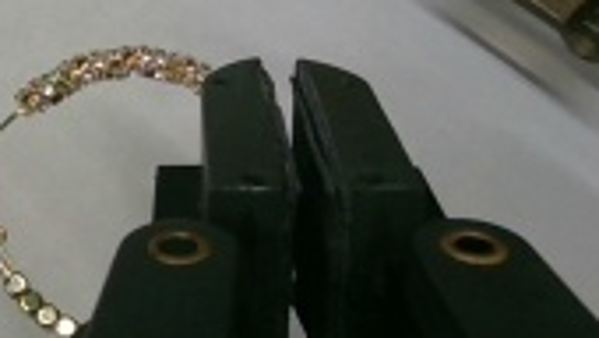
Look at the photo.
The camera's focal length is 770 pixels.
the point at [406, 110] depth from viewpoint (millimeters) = 146
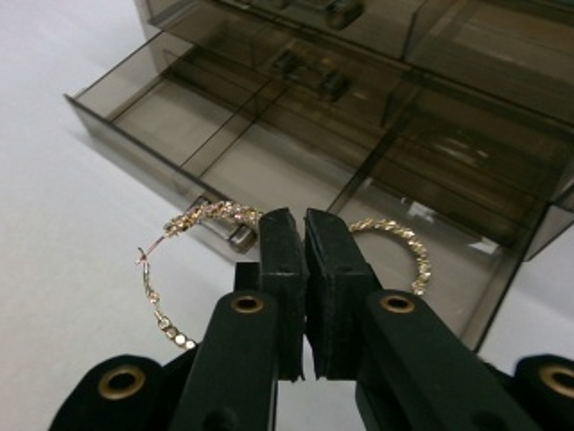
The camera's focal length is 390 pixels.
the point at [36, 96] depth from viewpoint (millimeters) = 245
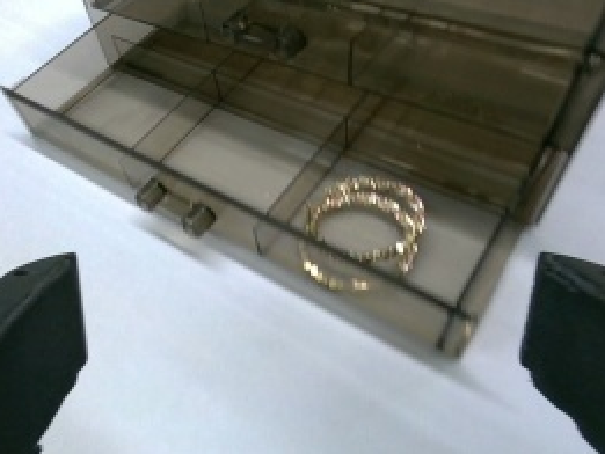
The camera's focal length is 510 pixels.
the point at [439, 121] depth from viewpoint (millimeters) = 189
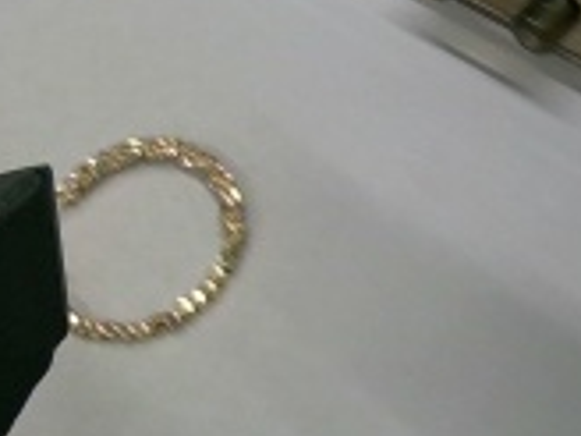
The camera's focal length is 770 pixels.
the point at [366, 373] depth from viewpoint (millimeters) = 137
